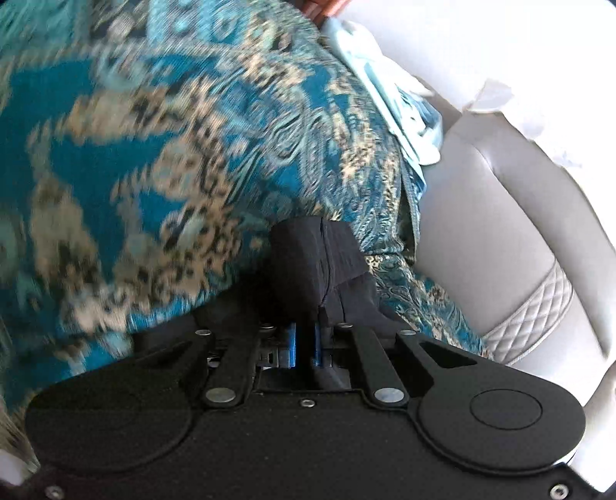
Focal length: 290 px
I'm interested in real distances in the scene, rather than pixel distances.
Operator: Tell me how far it is between point (190, 276) and point (83, 223).
Robot: 6.5cm
Operator: Need depth of point (163, 302) from the camera.
Robot: 12.9cm
Operator: What's the z-distance of point (190, 276) from the camera?
Robot: 14.2cm
Operator: What's farther from the viewpoint: point (83, 223) or point (324, 34)?
Robot: point (324, 34)
Operator: Is point (128, 31) further away from the camera than point (410, 91)? True or false?
Robot: false
